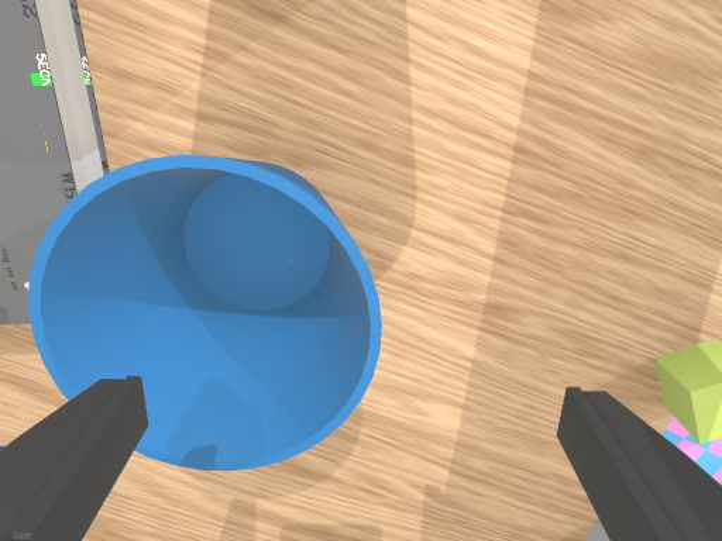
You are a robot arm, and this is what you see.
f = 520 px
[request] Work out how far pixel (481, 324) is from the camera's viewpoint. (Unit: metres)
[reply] 0.228
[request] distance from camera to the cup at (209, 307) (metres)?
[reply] 0.209
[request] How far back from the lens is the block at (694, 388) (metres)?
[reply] 0.211
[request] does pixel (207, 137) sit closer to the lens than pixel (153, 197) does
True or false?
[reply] false
